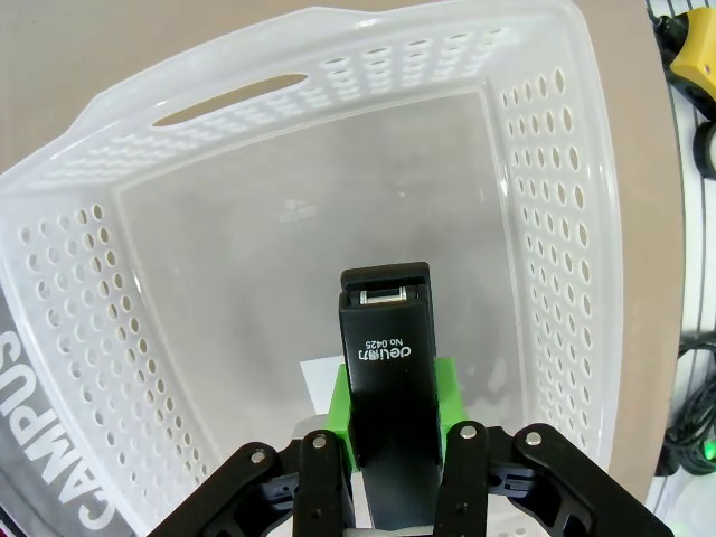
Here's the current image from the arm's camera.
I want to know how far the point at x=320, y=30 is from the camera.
90 millimetres.
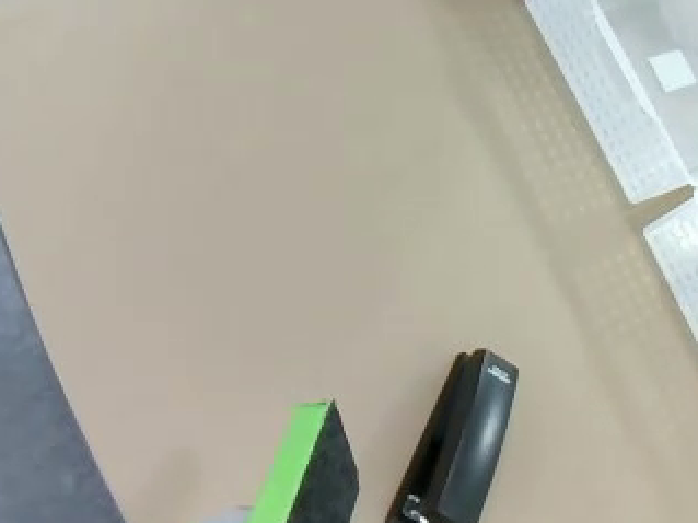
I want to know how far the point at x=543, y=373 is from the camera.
525 millimetres.
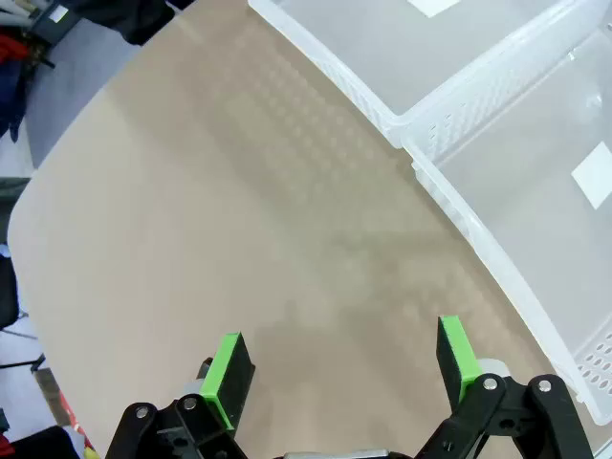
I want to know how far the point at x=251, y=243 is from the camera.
265 millimetres.
